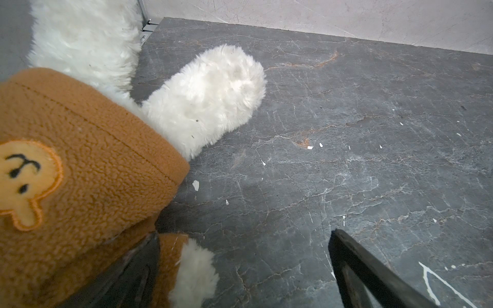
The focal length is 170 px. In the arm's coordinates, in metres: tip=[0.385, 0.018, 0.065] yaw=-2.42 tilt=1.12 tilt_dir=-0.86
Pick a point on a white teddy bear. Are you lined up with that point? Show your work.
White teddy bear: pixel (80, 159)
Going straight down, the gripper lands at: (242, 259)
Gap right in the picture ≈ -0.086 m
Gap up in the picture ≈ 0.031 m
Picture right, in the arm's axes = (cos(yaw), sin(yaw)) = (cos(-2.42), sin(-2.42)) = (-0.751, -0.661)
Picture up, in the arm's axes = (-sin(yaw), cos(yaw)) = (0.661, -0.751)
Move = gap right × picture right + gap up × picture up = -0.086 × (-0.751, -0.661) + 0.031 × (0.661, -0.751) = (0.085, 0.034) m
Target = tip + move = (0.385, 0.018) + (0.085, 0.034) = (0.470, 0.052) m
Distance to move = √(0.085² + 0.034²) = 0.092 m
Lined up (within 0.02 m)? 0.092 ≥ 0.02, so no
